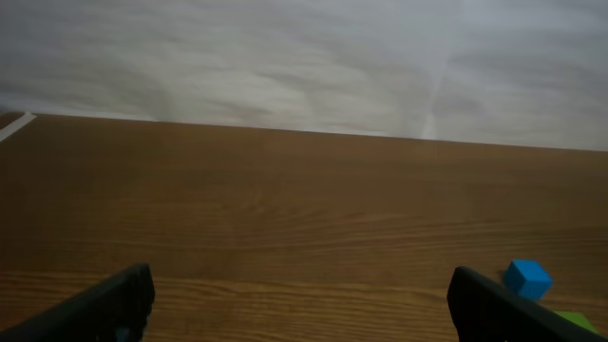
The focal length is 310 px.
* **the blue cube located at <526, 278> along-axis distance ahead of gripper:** 16 centimeters.
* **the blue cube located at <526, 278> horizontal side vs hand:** Right.
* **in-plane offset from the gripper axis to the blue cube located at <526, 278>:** Right 21 centimeters, down 15 centimeters.
